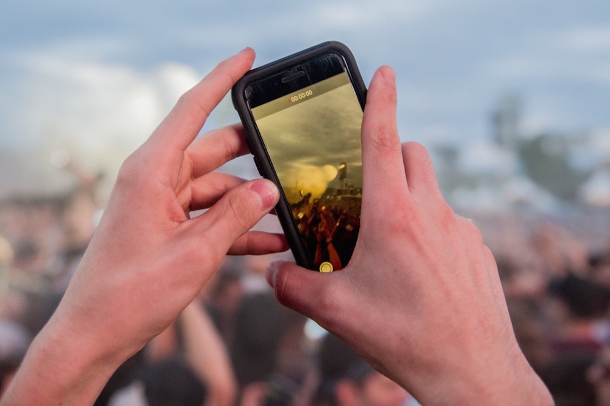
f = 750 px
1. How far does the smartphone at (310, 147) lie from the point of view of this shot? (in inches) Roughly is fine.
About 16 inches.
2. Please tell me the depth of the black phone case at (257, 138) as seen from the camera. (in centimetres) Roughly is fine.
About 41 centimetres.
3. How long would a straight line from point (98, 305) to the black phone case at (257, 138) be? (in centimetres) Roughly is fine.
About 13 centimetres.
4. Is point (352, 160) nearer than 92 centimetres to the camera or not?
Yes.
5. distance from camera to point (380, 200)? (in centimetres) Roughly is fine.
About 35 centimetres.
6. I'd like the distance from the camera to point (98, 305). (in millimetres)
About 331 millimetres.
